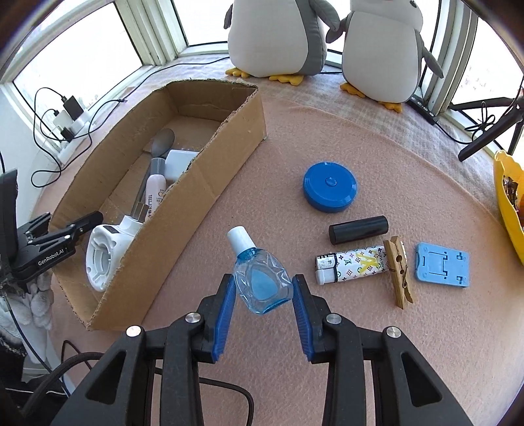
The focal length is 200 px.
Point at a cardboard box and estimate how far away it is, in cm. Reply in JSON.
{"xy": [217, 119], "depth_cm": 23.1}
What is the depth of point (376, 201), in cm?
17.2
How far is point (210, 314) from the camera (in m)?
0.078
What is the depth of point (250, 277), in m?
0.110
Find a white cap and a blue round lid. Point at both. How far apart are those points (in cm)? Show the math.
White cap: at (241, 242), depth ≈ 12.3 cm
Blue round lid: at (330, 185), depth ≈ 16.8 cm
Offset across the image ≈ 8.5 cm
Depth offset = 16.8 - 12.3 = 4.5 cm
Straight-line distance = √(offset across the image² + depth offset²) = √(8.5² + 4.5²) = 9.6 cm
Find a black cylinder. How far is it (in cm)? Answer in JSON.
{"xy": [372, 226], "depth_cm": 14.9}
